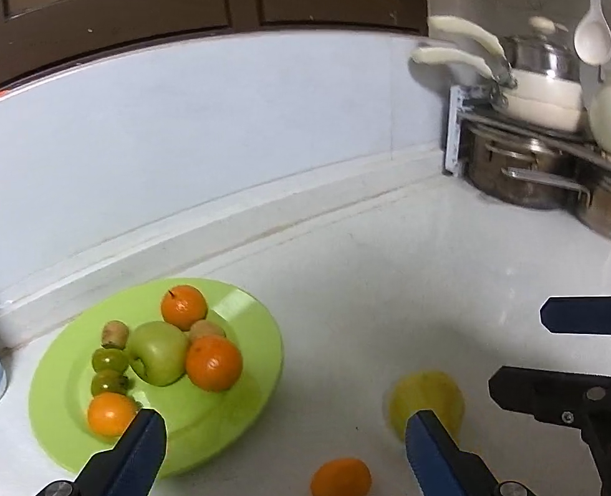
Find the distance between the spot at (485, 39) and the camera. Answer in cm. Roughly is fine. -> ~48 cm
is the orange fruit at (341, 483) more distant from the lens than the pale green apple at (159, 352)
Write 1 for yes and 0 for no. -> 0
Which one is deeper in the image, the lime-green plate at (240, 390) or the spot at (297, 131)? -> The spot at (297, 131)
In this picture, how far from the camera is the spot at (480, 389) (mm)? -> ~260 mm
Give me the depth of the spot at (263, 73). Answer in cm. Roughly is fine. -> ~41 cm
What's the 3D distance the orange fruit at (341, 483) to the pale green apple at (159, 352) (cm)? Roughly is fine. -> ~16 cm
